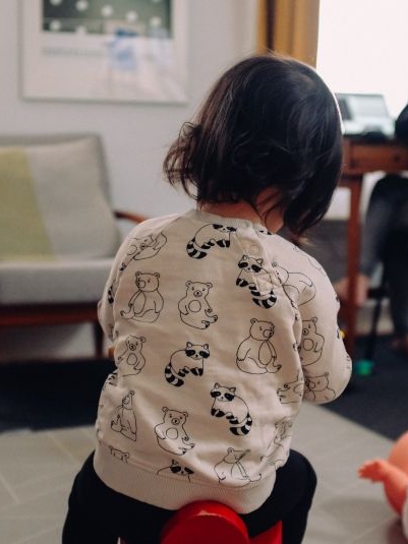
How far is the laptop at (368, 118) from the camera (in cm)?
341.4
